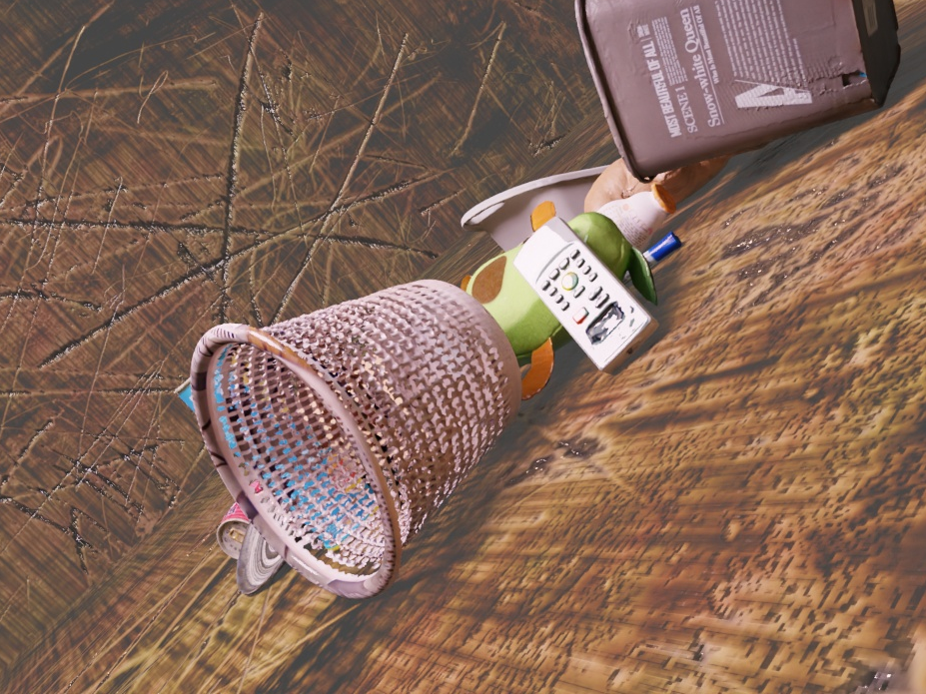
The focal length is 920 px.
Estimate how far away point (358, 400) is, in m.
0.946
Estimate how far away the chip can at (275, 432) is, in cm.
86.3
